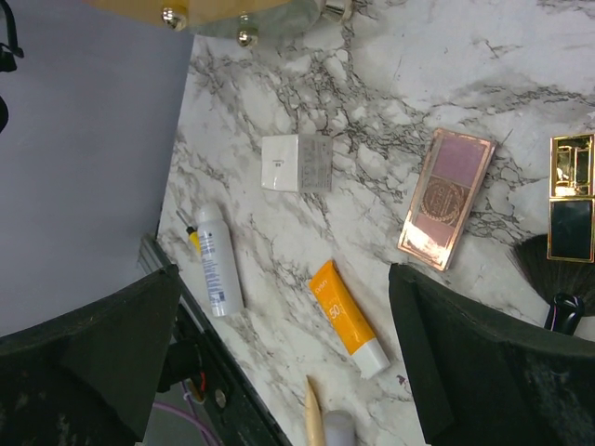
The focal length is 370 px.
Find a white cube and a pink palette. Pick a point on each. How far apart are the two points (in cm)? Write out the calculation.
White cube: at (296, 160), depth ≈ 34.4 cm
Pink palette: at (457, 158), depth ≈ 27.1 cm
Gap across the image ≈ 12.2 cm
Depth gap = 34.4 − 27.1 = 7.3 cm
Total distance = √(gap across the image² + depth gap²) = √(12.2² + 7.3²) = 14.2 cm
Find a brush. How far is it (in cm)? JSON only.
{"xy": [564, 283], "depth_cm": 23.4}
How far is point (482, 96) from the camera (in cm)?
26.5
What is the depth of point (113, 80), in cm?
57.0
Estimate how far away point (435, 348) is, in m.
0.103
